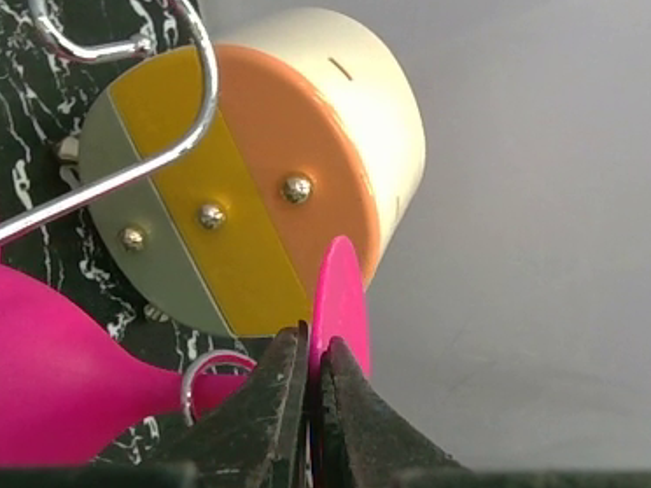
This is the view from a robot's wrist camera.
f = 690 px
Q1. What's the depth to the spot at pixel 252,401?
A1. 10.0 centimeters

Q2. How far does the spot at pixel 317,79 lie from the point of view of this shot?
A2. 45.4 centimeters

Q3. Depth of the spot at pixel 163,443 from the viewer?
A3. 59.3 centimeters

Q4. Report the point-to-point distance between the spot at pixel 282,345 and the spot at pixel 443,202.
A4. 60.1 centimeters

Q5. Guess how far the spot at pixel 282,345 is from the lens.
A5. 12.9 centimeters

Q6. distance camera the spot at pixel 6,58
A6. 53.5 centimeters

Q7. From the camera, how far is the spot at pixel 443,202?
A7. 71.3 centimeters

